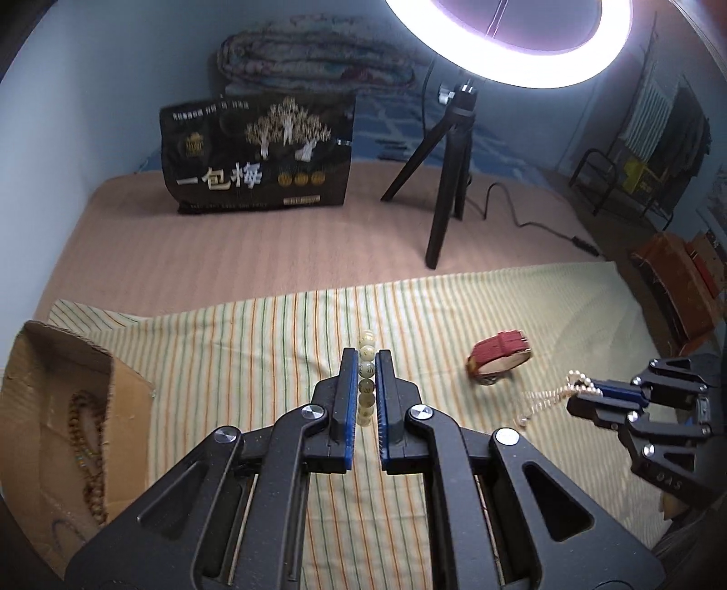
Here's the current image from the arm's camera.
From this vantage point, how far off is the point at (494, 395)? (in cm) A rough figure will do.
22 cm
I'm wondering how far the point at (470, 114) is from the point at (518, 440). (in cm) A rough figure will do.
28 cm
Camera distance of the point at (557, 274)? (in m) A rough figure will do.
0.34 m
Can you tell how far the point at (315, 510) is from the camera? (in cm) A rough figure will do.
15 cm
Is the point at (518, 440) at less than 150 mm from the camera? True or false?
true
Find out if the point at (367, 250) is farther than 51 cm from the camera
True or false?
false
